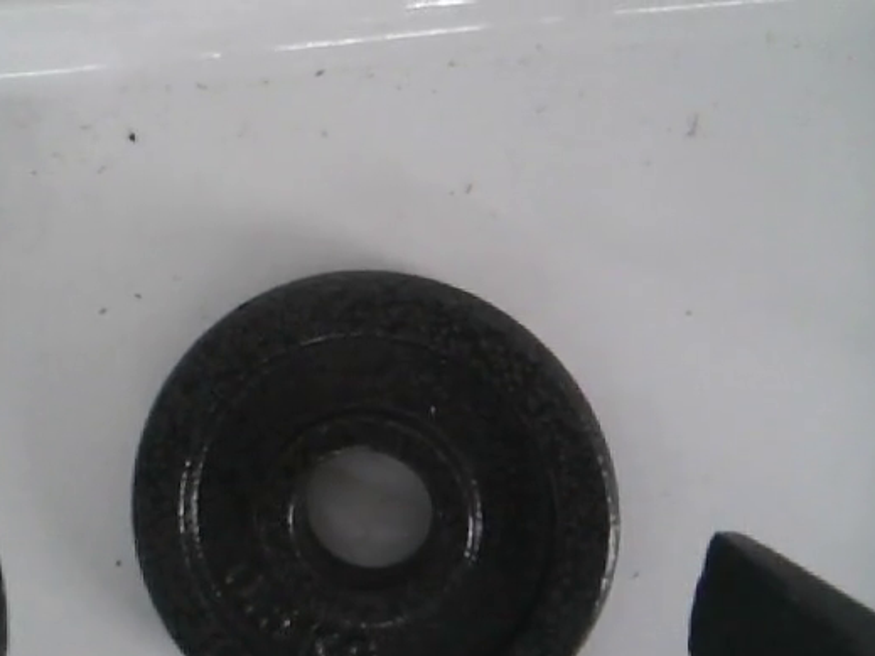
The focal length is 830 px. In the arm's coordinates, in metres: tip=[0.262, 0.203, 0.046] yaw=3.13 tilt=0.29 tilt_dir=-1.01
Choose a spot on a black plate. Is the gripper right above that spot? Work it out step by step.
Black plate: pixel (375, 508)
Where the gripper would land: (388, 497)
Offset right in the picture ≈ -0.003 m
Offset up in the picture ≈ -0.003 m
Picture right, in the arm's axes = (cos(yaw), sin(yaw)) = (cos(3.13), sin(3.13)) = (-1.000, 0.012)
Picture up, in the arm's axes = (-sin(yaw), cos(yaw)) = (-0.012, -1.000)
Move = offset right · picture right + offset up · picture up = -0.003 · (-1.000, 0.012) + (-0.003) · (-0.012, -1.000) = (0.003, 0.003) m
Target = tip + move = (0.262, 0.203) + (0.003, 0.003) = (0.265, 0.206) m
Length of the move = √(0.003² + 0.003²) = 0.004 m
Lined up (within 0.02 m)? 0.004 < 0.02, so yes
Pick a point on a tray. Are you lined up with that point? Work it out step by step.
Tray: pixel (663, 169)
Where the gripper would land: (388, 497)
Offset right in the picture ≈ 0.049 m
Offset up in the picture ≈ 0.066 m
Picture right, in the arm's axes = (cos(yaw), sin(yaw)) = (cos(3.13), sin(3.13)) = (-1.000, 0.012)
Picture up, in the arm's axes = (-sin(yaw), cos(yaw)) = (-0.012, -1.000)
Move = offset right · picture right + offset up · picture up = 0.049 · (-1.000, 0.012) + 0.066 · (-0.012, -1.000) = (-0.050, -0.065) m
Target = tip + move = (0.262, 0.203) + (-0.050, -0.065) = (0.212, 0.138) m
Length of the move = √((-0.050)² + (-0.065)²) = 0.082 m
Lined up (within 0.02 m)? 0.082 ≥ 0.02, so no
